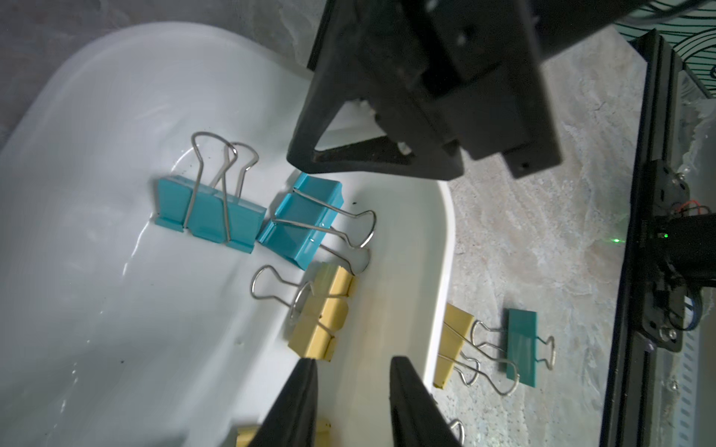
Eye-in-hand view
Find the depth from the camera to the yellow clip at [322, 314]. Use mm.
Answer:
roughly 144 millimeters
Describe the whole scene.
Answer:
A white plastic bin with teal and yellow binder clips inside sits on a grey, marbled surface. More clips lie on the surface to the right of the bin. A black gripper reaches in from the top, dark fingers show at the bottom edge, and black hardware stands along the right side.
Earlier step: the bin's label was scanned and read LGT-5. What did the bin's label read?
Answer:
The bin's label read LGT-5.
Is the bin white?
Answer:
Yes, it's white.
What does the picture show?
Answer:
Robot grippers are positioned around a white bin holding teal and yellow binder clips, with more clips on the surface beside it.
